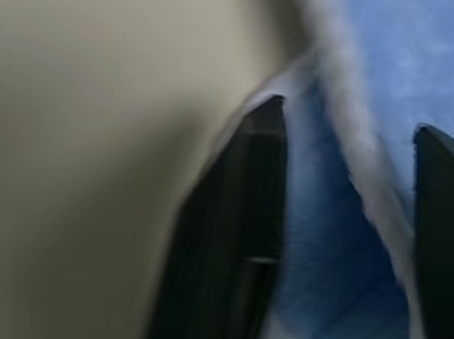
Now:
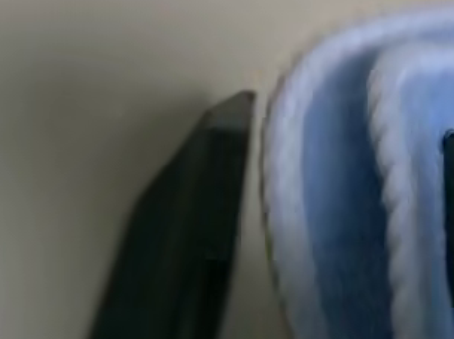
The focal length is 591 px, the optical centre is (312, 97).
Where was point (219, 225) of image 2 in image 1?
on the gripper
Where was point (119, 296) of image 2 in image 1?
on the gripper
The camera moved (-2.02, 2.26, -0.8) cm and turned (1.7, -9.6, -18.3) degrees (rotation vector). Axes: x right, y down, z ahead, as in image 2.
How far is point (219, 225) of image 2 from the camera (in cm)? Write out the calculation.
In image 1: it moves with the camera, so can't triangulate
Depth by eye ≈ 9.0 cm
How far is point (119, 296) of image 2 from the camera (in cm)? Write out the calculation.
In image 1: it moves with the camera, so can't triangulate
Depth by eye ≈ 7.6 cm
